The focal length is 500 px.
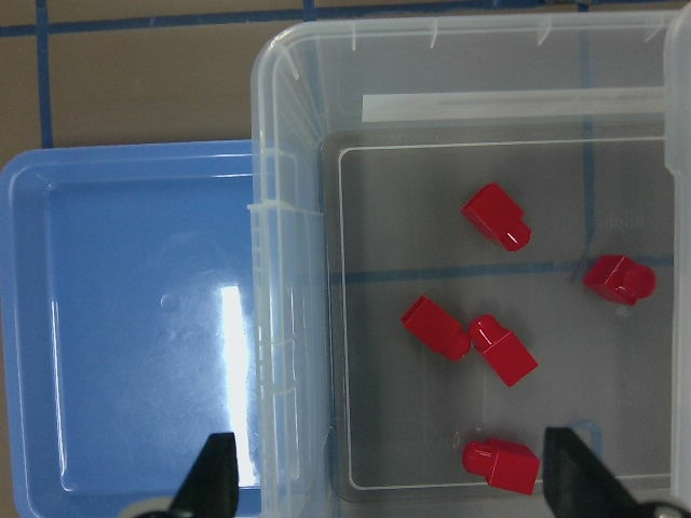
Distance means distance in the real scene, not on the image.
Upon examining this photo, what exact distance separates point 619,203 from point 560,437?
0.341 metres

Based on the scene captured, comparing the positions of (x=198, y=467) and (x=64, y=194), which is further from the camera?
(x=64, y=194)

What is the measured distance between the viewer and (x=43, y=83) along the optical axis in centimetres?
42.1

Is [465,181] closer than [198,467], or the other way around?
[198,467]

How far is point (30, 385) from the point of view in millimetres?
425

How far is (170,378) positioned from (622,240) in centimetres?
40.4

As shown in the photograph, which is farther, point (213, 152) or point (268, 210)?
point (213, 152)

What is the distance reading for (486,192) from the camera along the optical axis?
15.20 inches

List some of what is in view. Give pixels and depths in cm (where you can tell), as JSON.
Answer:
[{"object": "box", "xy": [286, 271]}, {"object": "blue tray", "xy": [109, 323], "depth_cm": 43.2}]

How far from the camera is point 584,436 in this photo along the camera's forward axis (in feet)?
1.366

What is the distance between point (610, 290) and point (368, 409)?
0.711 feet

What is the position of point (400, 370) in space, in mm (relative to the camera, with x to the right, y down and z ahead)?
(43, 97, 429)

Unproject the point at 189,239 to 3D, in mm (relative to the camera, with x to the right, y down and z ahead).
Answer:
(-138, -16, 428)

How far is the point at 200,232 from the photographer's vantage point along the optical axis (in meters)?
0.427

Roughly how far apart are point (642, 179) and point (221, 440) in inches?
16.21

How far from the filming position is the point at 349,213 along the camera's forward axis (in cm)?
42.1

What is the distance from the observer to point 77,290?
0.431m

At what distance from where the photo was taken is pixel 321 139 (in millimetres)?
394
